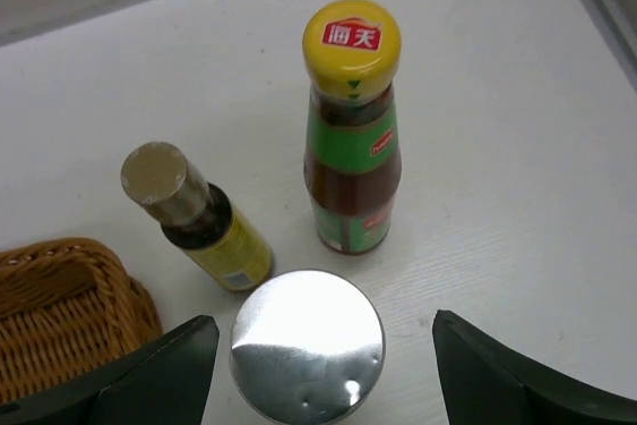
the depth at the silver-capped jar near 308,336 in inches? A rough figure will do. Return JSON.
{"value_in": 6}
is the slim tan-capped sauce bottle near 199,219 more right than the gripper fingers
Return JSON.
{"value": false}
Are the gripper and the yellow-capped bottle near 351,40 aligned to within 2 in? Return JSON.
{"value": false}
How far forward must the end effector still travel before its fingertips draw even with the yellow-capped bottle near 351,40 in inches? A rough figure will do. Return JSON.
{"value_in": 3}
